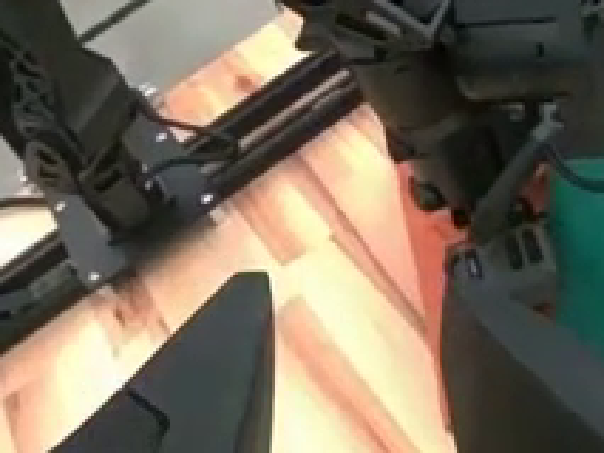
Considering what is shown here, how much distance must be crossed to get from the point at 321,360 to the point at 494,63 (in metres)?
0.274

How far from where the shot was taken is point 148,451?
0.215 ft

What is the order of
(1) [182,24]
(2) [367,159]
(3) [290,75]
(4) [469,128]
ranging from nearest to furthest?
(4) [469,128], (2) [367,159], (3) [290,75], (1) [182,24]

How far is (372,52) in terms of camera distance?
41.6 centimetres

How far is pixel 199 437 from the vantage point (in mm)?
68

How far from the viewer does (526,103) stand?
454mm

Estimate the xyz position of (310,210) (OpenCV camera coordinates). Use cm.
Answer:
(0.6, -1.3, 70.8)

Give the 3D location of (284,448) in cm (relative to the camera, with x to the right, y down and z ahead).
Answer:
(-1.1, 13.6, 57.8)

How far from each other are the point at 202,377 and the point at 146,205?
0.657 meters

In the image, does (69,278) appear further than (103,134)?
Yes

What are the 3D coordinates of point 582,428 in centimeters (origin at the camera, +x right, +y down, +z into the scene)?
(2.2, 1.6, 7.3)

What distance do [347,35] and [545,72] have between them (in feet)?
0.286

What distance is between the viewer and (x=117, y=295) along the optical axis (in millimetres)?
726

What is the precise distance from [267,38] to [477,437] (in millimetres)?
801

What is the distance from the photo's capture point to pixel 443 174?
47.7cm

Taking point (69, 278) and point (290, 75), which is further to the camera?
point (290, 75)

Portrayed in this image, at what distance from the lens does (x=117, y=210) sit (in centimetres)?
71.4

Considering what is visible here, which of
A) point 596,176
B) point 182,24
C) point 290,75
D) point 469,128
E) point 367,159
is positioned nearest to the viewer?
point 469,128

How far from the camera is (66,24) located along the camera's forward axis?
598 mm

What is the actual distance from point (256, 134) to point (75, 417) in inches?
10.67

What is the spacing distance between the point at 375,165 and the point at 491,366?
625 mm

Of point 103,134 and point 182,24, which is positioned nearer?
point 103,134

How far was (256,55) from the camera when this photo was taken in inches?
33.79
